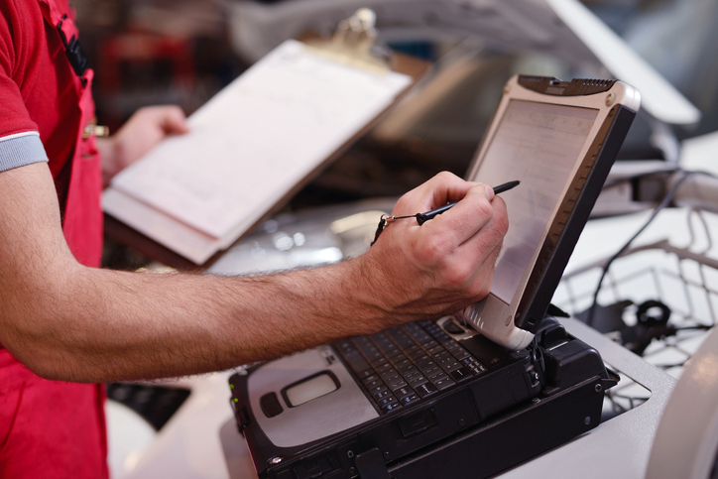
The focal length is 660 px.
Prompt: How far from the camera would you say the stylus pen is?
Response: 0.586 meters

